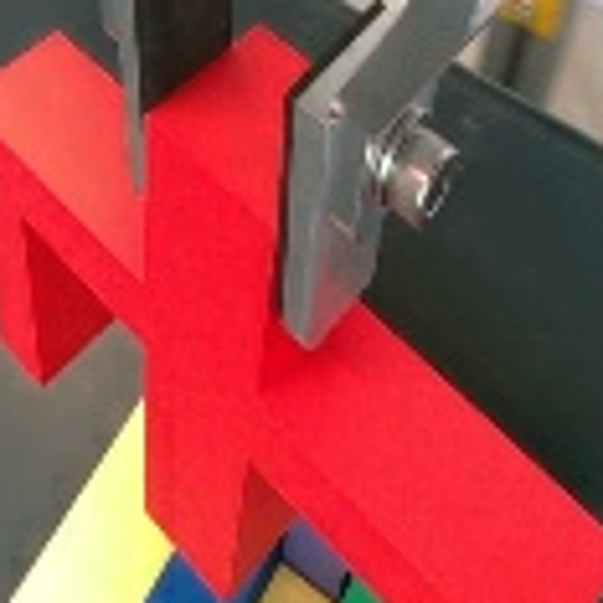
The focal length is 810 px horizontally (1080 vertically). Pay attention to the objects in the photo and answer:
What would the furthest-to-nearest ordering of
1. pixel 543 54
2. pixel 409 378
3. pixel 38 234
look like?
pixel 543 54
pixel 38 234
pixel 409 378

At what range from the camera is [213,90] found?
0.144m

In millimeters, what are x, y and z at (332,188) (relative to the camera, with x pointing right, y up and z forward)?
(4, 12, 116)

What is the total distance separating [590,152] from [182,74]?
11.88 inches

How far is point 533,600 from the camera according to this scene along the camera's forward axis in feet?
0.456

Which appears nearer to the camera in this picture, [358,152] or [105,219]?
[358,152]

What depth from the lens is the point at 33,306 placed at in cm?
20.5

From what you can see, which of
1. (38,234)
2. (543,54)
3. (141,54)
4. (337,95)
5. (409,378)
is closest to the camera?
(337,95)

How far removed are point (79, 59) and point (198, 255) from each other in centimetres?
7.2

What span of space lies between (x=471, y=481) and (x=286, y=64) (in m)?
0.066

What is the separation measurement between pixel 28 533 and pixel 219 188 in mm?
349

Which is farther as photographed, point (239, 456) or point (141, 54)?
point (239, 456)

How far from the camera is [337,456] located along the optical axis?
14.7cm

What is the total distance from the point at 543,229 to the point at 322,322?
12.27 inches

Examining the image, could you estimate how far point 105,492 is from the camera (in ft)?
1.288

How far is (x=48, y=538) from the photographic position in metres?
0.433

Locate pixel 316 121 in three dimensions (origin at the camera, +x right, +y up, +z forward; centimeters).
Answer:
(0.2, 1.8, 11.0)

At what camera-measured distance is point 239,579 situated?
198 millimetres

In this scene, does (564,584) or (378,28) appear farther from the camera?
(564,584)

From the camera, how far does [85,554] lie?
376 millimetres

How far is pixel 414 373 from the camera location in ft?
0.526

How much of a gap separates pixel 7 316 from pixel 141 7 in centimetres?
11.4

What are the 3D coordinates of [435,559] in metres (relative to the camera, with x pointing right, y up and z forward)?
(0.023, -0.033, 0.140)
